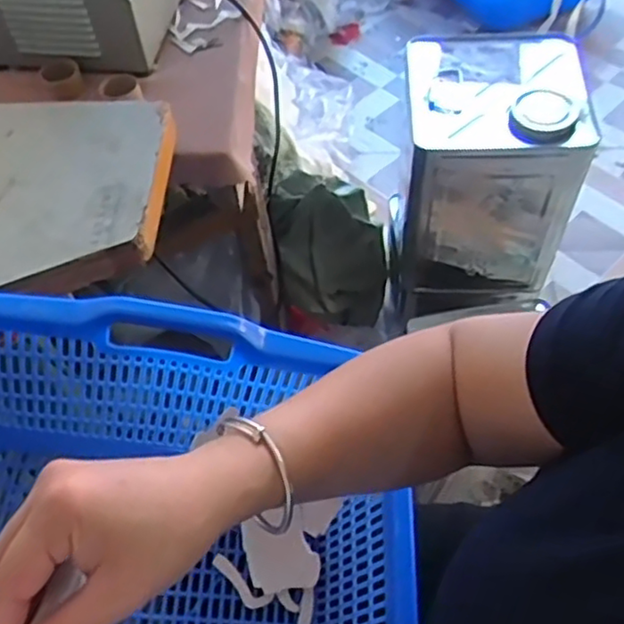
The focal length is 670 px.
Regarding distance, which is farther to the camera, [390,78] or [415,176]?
[390,78]

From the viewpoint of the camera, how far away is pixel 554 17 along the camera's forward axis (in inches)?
68.04

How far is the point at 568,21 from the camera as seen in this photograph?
171.6 cm

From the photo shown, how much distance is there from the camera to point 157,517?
0.292 metres

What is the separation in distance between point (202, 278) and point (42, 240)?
16.63 inches

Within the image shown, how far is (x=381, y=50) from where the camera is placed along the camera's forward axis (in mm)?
1866

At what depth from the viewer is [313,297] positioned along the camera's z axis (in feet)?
3.645

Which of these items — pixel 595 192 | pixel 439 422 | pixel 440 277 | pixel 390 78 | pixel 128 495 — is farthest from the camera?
pixel 390 78

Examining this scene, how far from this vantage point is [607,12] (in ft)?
5.350

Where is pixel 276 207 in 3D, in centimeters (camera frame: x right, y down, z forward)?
(-5.4, -16.2, 103.1)

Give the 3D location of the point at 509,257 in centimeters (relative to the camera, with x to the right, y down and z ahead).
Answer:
(30.2, -8.4, 101.8)

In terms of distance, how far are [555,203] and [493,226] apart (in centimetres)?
9.7

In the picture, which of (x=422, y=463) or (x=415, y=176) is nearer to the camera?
(x=422, y=463)

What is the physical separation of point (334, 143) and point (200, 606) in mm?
1135

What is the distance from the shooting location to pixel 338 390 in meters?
0.381

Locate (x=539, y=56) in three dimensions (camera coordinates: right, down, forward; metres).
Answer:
(0.287, -0.322, 0.840)

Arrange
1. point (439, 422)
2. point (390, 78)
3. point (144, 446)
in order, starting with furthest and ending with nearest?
point (390, 78), point (144, 446), point (439, 422)

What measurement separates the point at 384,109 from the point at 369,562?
140.0 cm

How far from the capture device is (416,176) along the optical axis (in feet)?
3.544

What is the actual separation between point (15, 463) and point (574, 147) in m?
0.692

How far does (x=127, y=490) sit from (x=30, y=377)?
12.72 inches

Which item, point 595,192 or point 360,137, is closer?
point 595,192

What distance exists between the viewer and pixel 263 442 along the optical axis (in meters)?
0.339
